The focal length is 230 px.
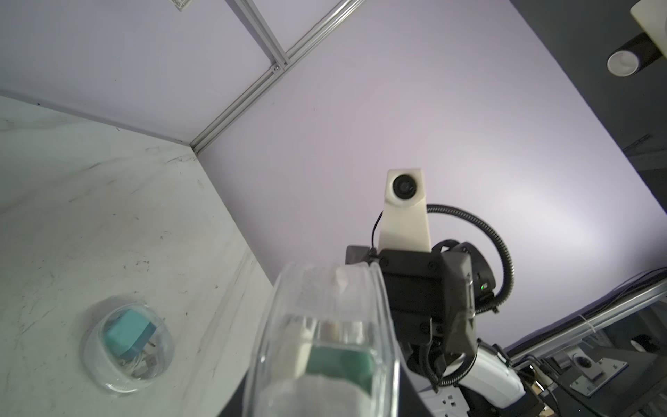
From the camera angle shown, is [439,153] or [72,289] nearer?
[72,289]

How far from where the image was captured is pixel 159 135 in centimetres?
67.3

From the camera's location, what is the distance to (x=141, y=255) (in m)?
0.415

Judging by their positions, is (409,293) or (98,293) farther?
(98,293)

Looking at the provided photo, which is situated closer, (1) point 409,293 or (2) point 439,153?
(1) point 409,293

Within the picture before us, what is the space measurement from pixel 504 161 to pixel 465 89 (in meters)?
0.211

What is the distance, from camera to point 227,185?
31.27 inches

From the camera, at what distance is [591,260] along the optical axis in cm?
60.5

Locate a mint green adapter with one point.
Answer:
(339, 361)

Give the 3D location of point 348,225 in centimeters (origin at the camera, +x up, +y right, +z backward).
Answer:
(-5.7, 6.3, -72.4)

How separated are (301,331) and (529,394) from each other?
1.641 ft

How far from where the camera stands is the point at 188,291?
0.454 m

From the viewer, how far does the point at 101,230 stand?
381mm

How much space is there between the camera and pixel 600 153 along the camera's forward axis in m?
0.589

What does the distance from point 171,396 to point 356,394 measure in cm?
42.1

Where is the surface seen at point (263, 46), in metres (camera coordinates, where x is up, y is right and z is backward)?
(0.403, -0.173, -0.633)

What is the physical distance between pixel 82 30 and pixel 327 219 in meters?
0.620

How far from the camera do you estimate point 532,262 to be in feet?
2.074
